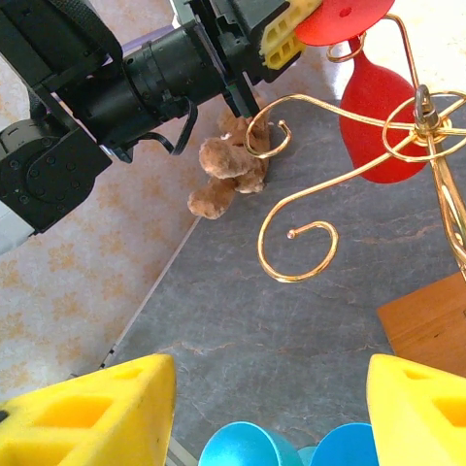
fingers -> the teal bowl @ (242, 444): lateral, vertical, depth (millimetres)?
left by 28; down by 276; forward by 171
